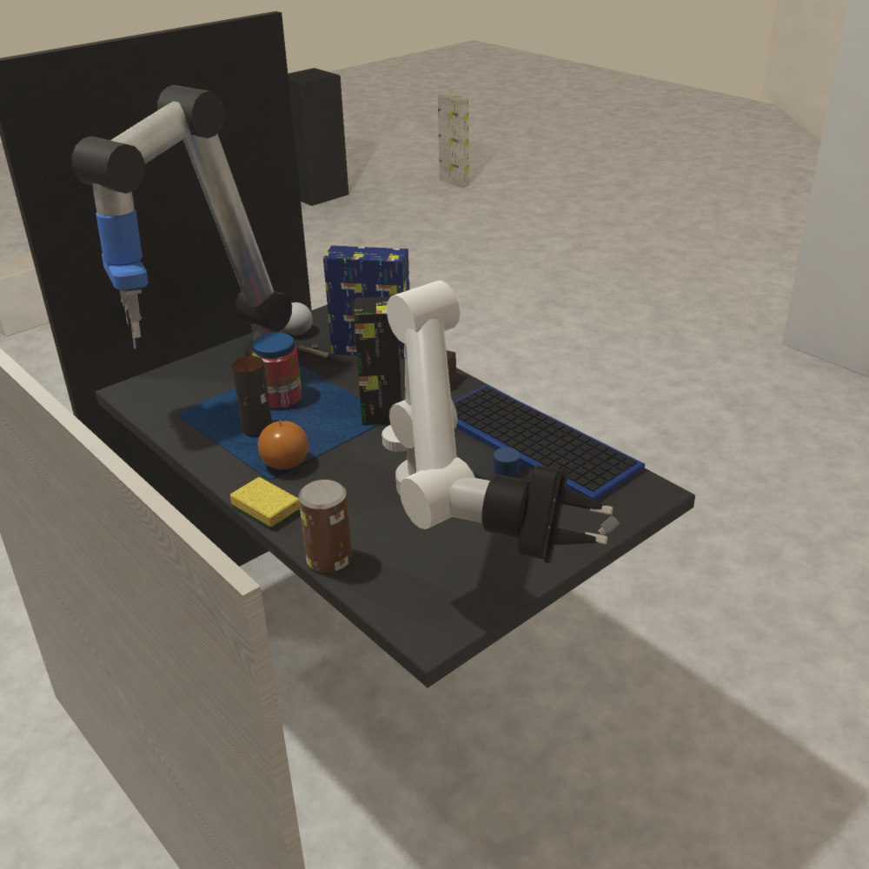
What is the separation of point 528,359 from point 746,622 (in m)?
1.31

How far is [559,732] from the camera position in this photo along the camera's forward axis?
1.99 meters

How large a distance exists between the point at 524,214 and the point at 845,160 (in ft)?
5.56

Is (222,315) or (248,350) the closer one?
(248,350)

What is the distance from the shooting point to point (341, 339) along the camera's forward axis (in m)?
1.93

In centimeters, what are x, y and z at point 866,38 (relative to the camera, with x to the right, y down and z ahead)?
(119.9, -109.8, 273.6)

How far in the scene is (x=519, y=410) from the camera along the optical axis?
1.73m

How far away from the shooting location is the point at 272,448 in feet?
5.16

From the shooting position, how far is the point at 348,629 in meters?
2.25

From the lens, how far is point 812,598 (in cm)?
229.6

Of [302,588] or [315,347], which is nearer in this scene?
[315,347]

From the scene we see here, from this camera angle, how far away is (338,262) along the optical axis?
6.028ft

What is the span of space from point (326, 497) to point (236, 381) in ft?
1.28

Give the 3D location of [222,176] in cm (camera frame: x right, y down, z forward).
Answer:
(-35.5, -43.0, 164.6)

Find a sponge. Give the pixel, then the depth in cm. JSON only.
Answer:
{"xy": [265, 503], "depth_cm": 150.2}

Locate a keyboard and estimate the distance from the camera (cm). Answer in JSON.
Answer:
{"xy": [544, 441], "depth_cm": 164.3}

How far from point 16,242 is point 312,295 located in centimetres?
146.0

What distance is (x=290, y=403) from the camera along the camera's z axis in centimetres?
177.4

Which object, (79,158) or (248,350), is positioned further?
(248,350)
